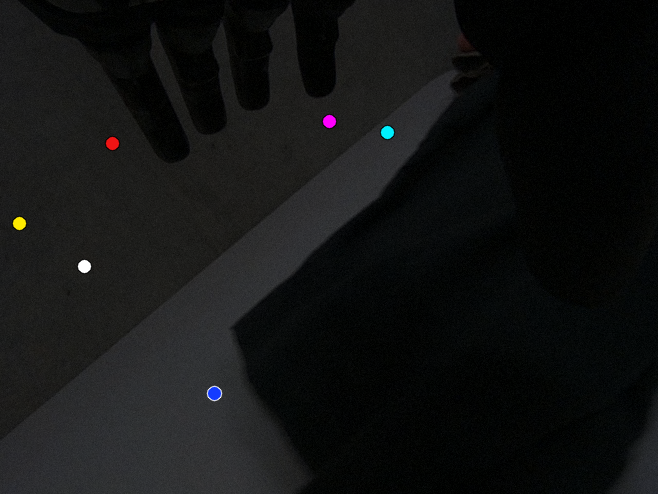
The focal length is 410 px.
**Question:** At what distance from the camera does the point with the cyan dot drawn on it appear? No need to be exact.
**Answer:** 74 cm

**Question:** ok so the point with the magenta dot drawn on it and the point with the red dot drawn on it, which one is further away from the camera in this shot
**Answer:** the point with the magenta dot drawn on it

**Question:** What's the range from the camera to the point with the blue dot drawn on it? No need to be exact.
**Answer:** 32 cm

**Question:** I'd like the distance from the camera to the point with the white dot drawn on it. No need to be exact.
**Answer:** 58 cm

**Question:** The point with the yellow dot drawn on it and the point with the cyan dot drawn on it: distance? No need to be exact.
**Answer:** 59 cm

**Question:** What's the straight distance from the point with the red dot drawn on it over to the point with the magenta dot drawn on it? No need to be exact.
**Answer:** 39 cm

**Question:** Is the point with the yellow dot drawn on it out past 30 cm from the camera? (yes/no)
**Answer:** yes

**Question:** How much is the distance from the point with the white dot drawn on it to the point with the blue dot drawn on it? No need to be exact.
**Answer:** 38 cm

